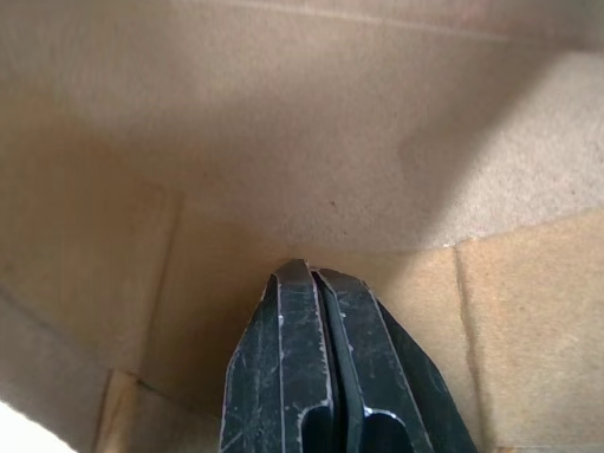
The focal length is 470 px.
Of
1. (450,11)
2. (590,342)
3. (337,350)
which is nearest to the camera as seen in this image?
(337,350)

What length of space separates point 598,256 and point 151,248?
0.312 ft

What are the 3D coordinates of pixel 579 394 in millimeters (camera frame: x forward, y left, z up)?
(89, -51, -31)

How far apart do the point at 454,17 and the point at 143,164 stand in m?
0.094

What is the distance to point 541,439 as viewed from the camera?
8.5 cm

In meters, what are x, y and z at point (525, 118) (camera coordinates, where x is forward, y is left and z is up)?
(0.121, -0.056, 0.027)

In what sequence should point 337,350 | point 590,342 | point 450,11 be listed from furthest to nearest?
point 450,11 > point 590,342 > point 337,350

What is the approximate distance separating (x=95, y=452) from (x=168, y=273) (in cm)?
3.5

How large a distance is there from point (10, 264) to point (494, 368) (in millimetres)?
91

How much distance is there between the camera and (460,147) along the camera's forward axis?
118mm

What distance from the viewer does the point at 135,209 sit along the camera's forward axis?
9.9 centimetres

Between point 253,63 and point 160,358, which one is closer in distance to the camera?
point 160,358

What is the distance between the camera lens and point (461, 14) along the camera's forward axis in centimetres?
13.2

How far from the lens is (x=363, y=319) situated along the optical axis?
2.78 inches

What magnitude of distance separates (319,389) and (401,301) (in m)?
0.047

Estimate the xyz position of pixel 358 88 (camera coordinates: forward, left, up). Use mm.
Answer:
(121, -14, 36)

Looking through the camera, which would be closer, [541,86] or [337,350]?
[337,350]

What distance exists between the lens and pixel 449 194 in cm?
11.4

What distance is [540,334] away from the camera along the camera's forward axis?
0.312 ft

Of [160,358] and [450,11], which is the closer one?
[160,358]

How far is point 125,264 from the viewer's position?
9.1 centimetres

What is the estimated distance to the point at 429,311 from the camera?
10.1 centimetres

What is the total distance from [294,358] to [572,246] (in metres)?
0.075
